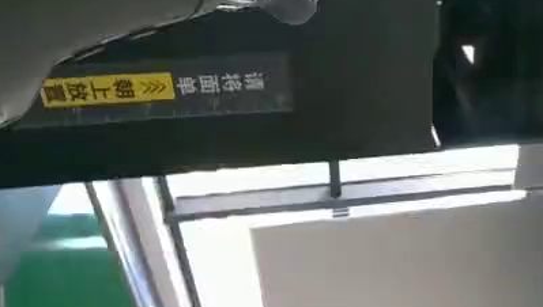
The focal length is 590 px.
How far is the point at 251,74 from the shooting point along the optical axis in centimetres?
41.1

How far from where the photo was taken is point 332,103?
0.42 m

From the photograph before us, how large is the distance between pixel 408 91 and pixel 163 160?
186mm

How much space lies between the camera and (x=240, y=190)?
251.9cm

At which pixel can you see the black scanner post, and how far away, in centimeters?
(170, 87), 41.9 centimeters

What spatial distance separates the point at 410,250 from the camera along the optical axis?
263.9cm

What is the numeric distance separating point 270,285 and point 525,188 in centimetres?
124.3

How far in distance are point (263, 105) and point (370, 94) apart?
0.08 m

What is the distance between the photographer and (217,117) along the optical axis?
42.9 cm

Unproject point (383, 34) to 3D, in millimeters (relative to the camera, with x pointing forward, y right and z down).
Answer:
(391, 76, -81)

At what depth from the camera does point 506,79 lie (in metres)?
0.40

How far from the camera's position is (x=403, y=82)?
408 mm

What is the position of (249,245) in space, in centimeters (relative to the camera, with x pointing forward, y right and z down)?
(259.1, -8.0, 38.8)

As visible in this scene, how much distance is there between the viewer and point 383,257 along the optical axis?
2.65 m

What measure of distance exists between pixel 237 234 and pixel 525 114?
2.22 metres
